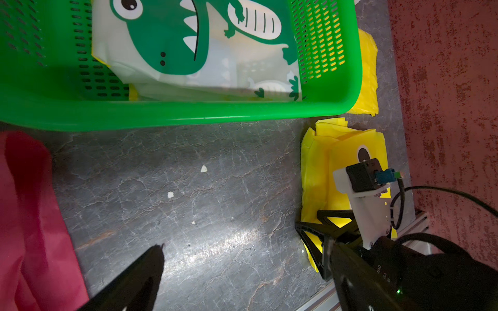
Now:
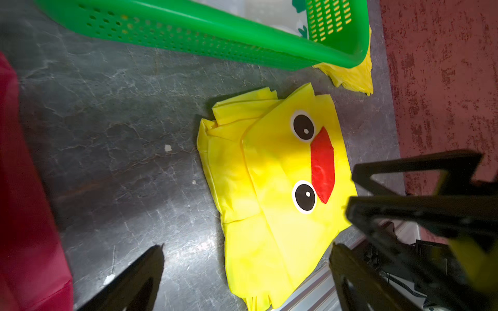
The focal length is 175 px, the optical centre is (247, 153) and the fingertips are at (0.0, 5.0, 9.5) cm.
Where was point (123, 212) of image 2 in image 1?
[133, 254]
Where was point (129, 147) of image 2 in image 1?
[138, 198]
